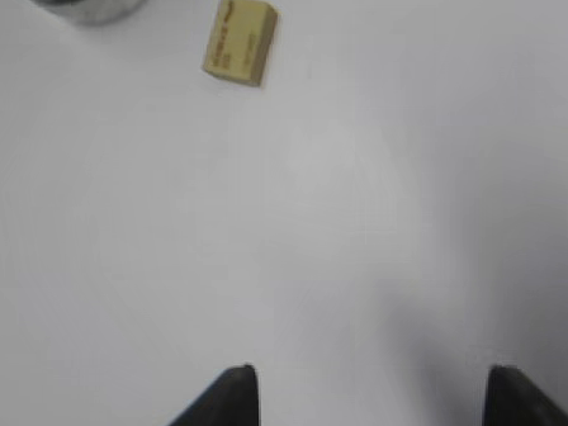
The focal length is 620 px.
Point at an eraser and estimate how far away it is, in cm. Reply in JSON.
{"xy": [244, 29], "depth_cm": 23.4}
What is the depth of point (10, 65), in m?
0.261
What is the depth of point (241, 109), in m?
0.244
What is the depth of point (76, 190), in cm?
25.4
